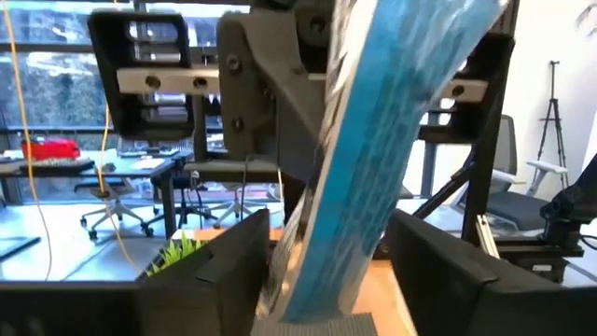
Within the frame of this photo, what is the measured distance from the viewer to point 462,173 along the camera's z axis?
0.683 meters

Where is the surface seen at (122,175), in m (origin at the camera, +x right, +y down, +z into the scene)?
(-1.037, 0.021, 1.740)

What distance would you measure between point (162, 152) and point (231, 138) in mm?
2434

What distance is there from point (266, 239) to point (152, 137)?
4.06 inches

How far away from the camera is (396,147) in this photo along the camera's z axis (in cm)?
6.7

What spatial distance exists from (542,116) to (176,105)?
3790 mm

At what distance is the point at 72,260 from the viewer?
7.581 feet

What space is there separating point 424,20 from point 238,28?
0.274 feet

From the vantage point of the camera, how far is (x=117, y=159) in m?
2.134

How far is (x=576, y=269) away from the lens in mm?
2319

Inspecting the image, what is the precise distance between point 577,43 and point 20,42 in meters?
5.263

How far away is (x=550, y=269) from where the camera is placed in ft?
2.385

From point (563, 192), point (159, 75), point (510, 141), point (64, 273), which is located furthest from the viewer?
point (510, 141)

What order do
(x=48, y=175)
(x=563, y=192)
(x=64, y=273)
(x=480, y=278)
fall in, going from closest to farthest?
(x=480, y=278) < (x=563, y=192) < (x=48, y=175) < (x=64, y=273)

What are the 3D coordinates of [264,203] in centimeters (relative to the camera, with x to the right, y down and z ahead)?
(-37.4, 32.9, 306.6)

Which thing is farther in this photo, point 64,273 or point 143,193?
point 143,193

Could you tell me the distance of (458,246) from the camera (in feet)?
0.244

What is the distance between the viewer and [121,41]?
136mm

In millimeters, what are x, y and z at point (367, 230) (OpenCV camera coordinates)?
(17, 15, 77)

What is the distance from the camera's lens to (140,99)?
0.153m

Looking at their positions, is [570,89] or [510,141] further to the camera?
[570,89]

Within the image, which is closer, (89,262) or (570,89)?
(89,262)

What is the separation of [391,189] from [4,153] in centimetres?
268.8
